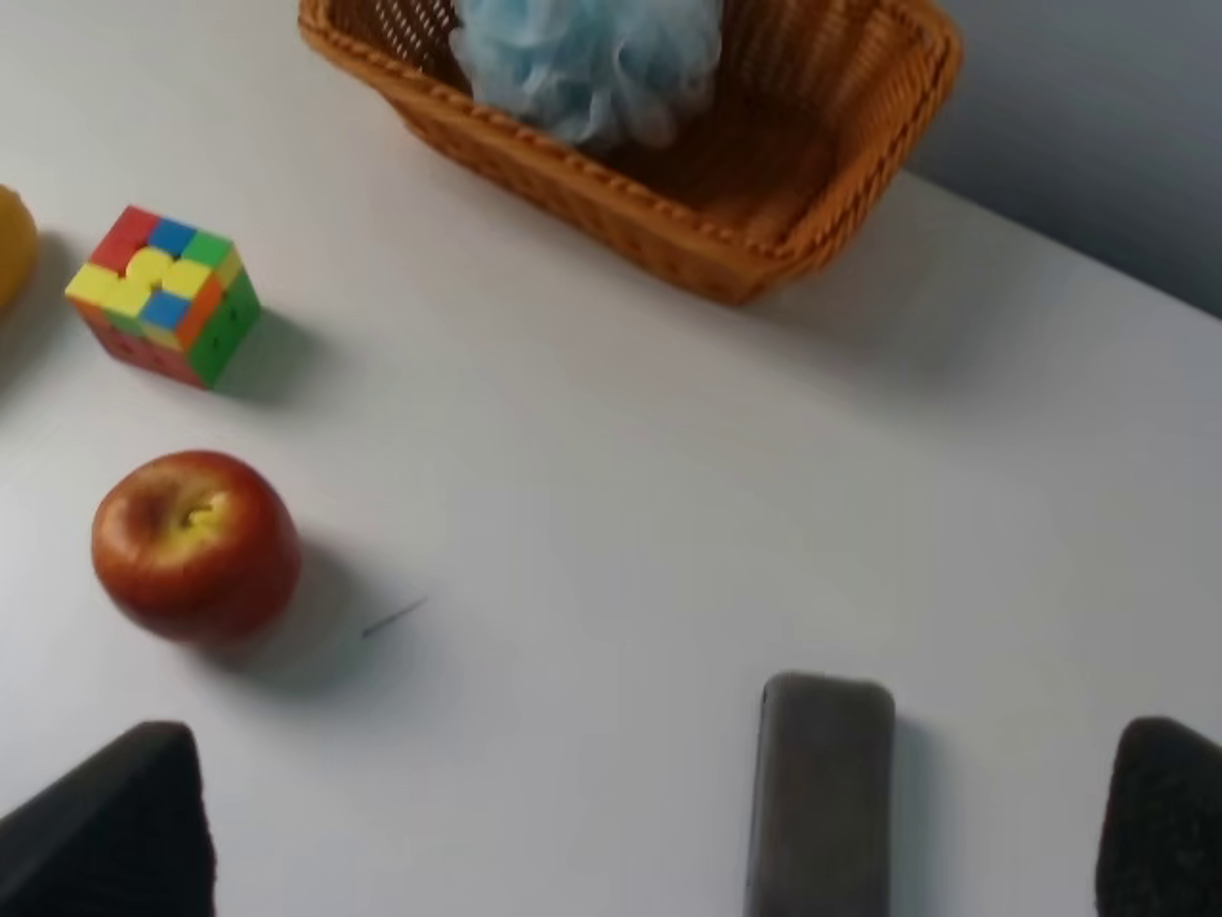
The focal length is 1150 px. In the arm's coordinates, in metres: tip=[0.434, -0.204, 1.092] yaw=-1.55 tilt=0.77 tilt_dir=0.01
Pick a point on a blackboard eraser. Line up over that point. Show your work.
Blackboard eraser: at (823, 788)
Going straight down, the gripper lands at: (613, 884)
Gap right in the picture ≈ 0.082 m
Gap up in the picture ≈ 0.034 m
Picture right, in the arm's axes = (cos(yaw), sin(yaw)) = (cos(-1.55), sin(-1.55)) = (0.021, -1.000)
Picture up, in the arm's axes = (-sin(yaw), cos(yaw)) = (1.000, 0.021)
Move = gap right · picture right + gap up · picture up = 0.082 · (0.021, -1.000) + 0.034 · (1.000, 0.021) = (0.036, -0.081) m
Target = tip + move = (0.434, -0.204) + (0.036, -0.081) = (0.470, -0.285) m
Distance to move = √(0.036² + (-0.081)²) = 0.089 m
Lined up to begin with (within 0.02 m)? 0.089 ≥ 0.02, so no
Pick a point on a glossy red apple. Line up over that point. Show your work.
Glossy red apple: at (195, 543)
Going straight down, the gripper lands at: (613, 884)
Gap right in the picture ≈ -0.160 m
Gap up in the picture ≈ 0.122 m
Picture right, in the arm's axes = (cos(yaw), sin(yaw)) = (cos(-1.55), sin(-1.55)) = (0.021, -1.000)
Picture up, in the arm's axes = (-sin(yaw), cos(yaw)) = (1.000, 0.021)
Move = gap right · picture right + gap up · picture up = -0.160 · (0.021, -1.000) + 0.122 · (1.000, 0.021) = (0.119, 0.163) m
Target = tip + move = (0.434, -0.204) + (0.119, 0.163) = (0.553, -0.041) m
Distance to move = √(0.119² + 0.163²) = 0.202 m
Lined up to begin with (within 0.02 m)? 0.202 ≥ 0.02, so no
